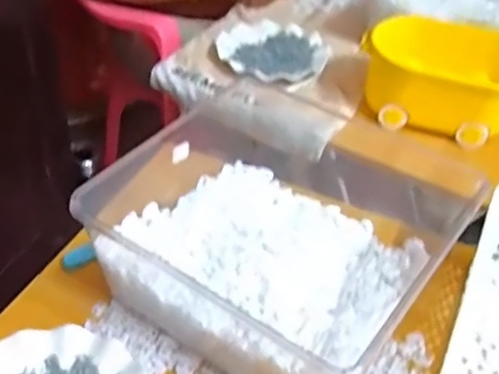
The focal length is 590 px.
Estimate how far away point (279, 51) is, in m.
0.992
